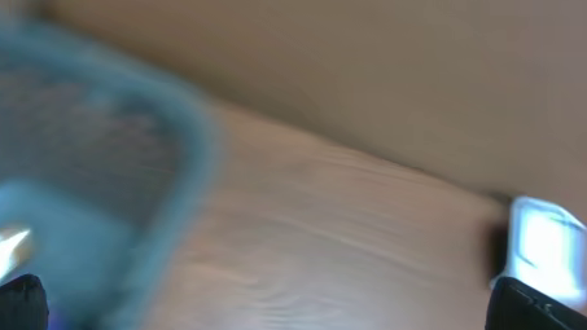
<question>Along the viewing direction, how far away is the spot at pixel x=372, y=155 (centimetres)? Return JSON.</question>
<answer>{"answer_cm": 69.2}</answer>
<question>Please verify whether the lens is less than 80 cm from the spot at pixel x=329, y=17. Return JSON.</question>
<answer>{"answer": true}</answer>
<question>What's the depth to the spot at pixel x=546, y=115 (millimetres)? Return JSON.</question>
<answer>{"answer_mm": 539}</answer>
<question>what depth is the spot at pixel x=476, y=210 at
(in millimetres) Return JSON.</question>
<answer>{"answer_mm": 701}</answer>
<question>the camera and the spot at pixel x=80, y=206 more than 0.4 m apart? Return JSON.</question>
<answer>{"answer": true}</answer>
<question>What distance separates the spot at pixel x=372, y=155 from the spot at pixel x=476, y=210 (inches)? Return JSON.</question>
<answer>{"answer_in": 7.4}</answer>
